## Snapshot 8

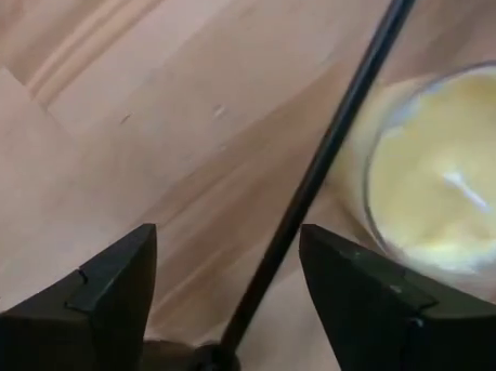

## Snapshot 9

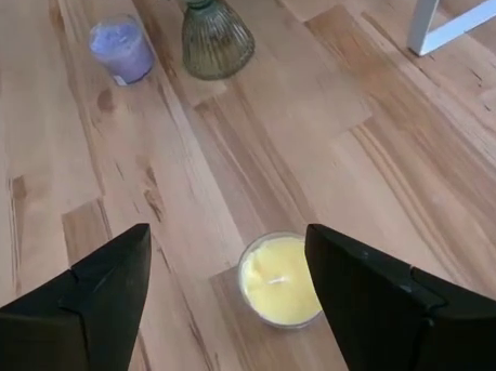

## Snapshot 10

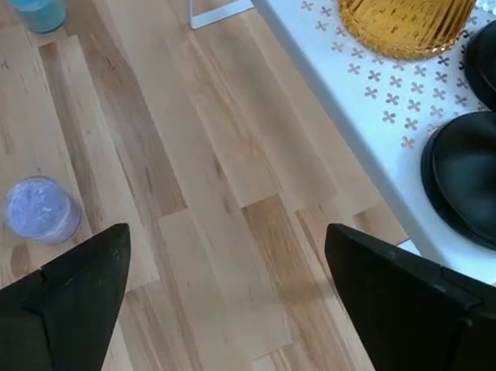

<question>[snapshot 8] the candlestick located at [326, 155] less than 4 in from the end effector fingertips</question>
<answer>yes</answer>
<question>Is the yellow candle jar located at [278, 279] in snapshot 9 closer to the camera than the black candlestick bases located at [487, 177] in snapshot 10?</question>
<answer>no</answer>
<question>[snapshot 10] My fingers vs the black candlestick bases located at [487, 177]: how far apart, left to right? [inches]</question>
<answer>right 4.6</answer>
